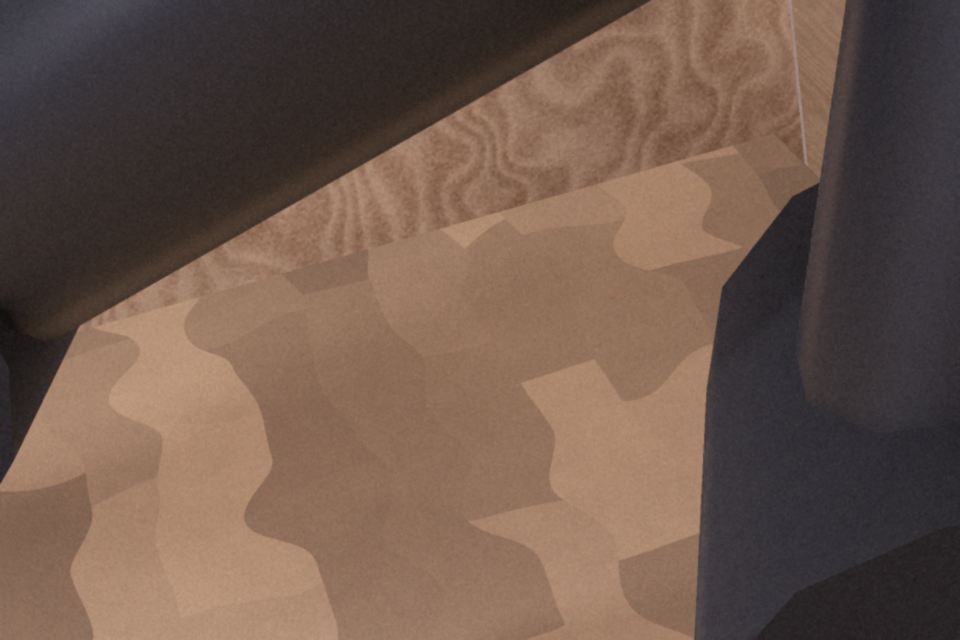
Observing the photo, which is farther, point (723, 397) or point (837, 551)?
point (723, 397)

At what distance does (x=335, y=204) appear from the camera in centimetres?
88.0

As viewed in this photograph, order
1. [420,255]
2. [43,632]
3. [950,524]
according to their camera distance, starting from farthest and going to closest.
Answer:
[420,255], [43,632], [950,524]

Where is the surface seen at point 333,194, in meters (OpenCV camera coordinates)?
(-0.058, -0.049, 0.878)

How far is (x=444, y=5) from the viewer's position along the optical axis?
333mm

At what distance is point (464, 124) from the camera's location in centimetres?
87.9

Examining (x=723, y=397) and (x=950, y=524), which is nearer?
(x=950, y=524)

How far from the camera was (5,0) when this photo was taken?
37.8cm

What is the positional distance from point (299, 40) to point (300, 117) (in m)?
0.019

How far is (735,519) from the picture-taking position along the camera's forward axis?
0.339 metres

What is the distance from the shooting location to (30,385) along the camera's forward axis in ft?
1.474

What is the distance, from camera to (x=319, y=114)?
36.2 cm

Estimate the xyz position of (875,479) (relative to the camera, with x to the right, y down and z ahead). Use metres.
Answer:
(0.055, 0.022, 0.312)

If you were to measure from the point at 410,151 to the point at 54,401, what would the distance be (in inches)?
6.65

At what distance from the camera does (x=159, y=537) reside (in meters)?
0.749

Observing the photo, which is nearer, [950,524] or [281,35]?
[950,524]

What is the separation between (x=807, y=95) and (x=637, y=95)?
1651mm

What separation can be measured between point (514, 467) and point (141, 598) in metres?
0.130

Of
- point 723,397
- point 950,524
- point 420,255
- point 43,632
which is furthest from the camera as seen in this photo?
point 420,255

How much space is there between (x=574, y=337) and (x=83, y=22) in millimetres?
461

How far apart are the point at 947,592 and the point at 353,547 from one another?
1.444 feet

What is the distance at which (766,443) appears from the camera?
34.3 centimetres

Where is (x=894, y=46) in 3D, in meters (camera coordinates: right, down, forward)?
(0.055, -0.036, 0.298)
